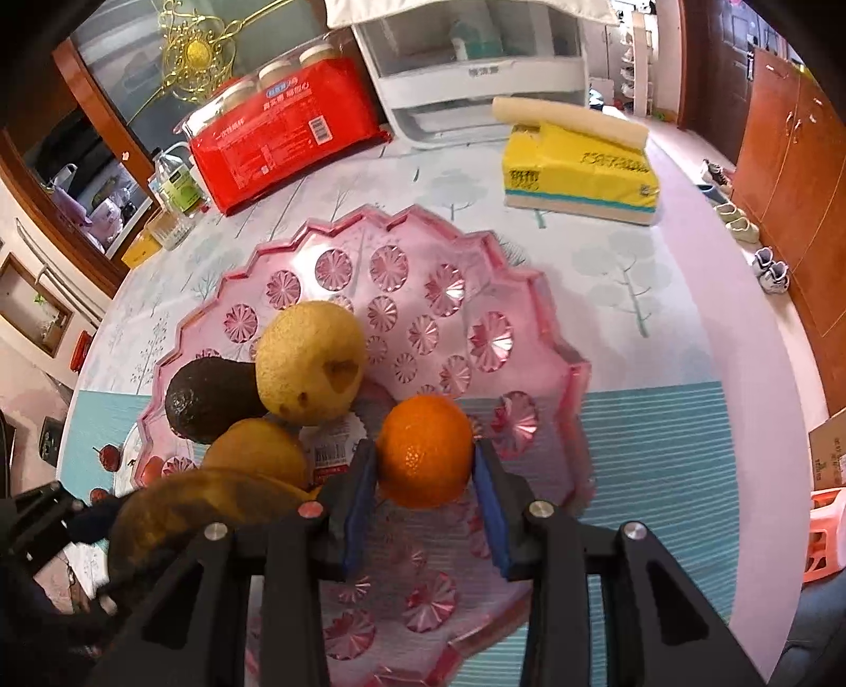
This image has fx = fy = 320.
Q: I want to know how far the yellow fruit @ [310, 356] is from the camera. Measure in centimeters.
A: approximately 15.2 centimeters
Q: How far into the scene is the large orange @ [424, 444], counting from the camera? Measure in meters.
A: approximately 0.107 meters
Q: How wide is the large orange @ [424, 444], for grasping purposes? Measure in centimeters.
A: approximately 3.3 centimeters
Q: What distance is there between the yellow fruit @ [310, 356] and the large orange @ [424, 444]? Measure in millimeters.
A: approximately 78 millimeters
